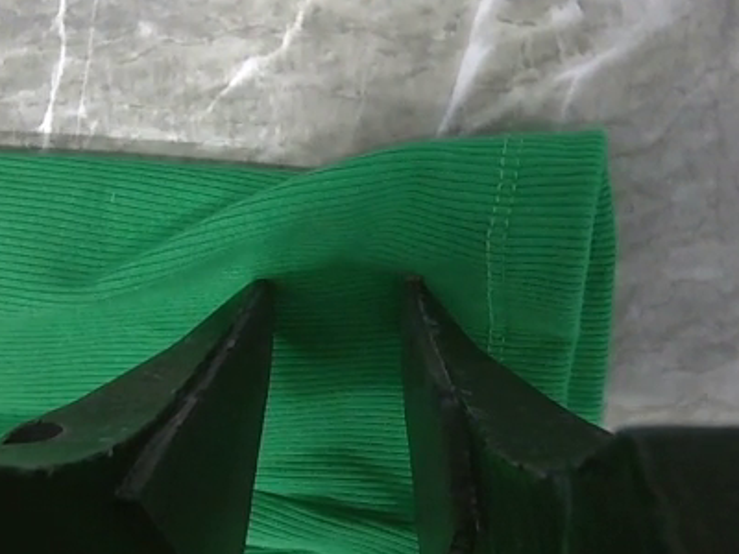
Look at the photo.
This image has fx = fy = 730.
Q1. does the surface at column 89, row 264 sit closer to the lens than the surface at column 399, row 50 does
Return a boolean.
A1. False

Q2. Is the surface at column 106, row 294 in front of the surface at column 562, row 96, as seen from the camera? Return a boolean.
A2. False

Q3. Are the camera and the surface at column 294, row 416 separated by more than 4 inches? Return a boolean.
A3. True

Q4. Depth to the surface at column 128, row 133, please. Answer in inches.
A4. 5.7 inches

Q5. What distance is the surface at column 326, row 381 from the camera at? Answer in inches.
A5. 6.4 inches

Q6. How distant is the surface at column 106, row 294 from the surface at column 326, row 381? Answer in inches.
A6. 2.1 inches

